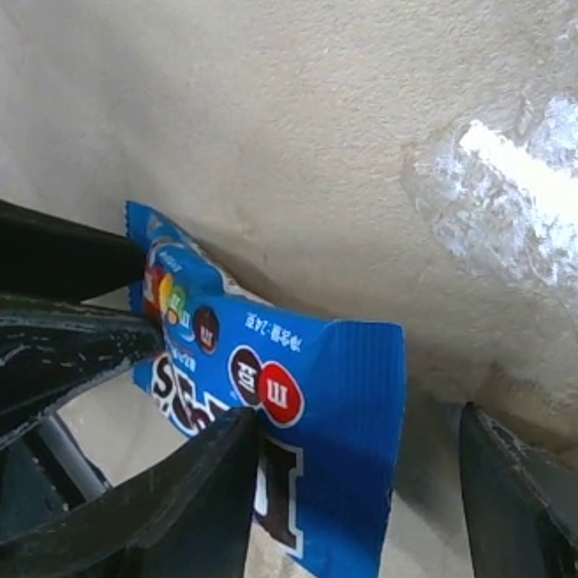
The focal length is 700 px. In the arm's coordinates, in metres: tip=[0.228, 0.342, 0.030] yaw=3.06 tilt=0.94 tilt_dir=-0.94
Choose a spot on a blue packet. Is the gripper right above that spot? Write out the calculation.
Blue packet: pixel (323, 383)
Where the gripper would land: (356, 416)
Error right in the picture ≈ 0.006 m (as if seen from straight overhead; perspective puts the point's pixel left of the landing spot)
Error up in the picture ≈ 0.013 m
Picture right, in the arm's axes = (cos(yaw), sin(yaw)) = (cos(3.06), sin(3.06)) = (-0.997, 0.082)
Picture up, in the arm's axes = (-sin(yaw), cos(yaw)) = (-0.082, -0.997)
Move = error right · picture right + error up · picture up = 0.006 · (-0.997, 0.082) + 0.013 · (-0.082, -0.997) = (-0.007, -0.012) m
New position = tip + move = (0.228, 0.342) + (-0.007, -0.012) = (0.221, 0.330) m
Distance to move = √((-0.007)² + (-0.012)²) = 0.014 m
Lined up (within 0.02 m)? 0.014 < 0.02, so yes
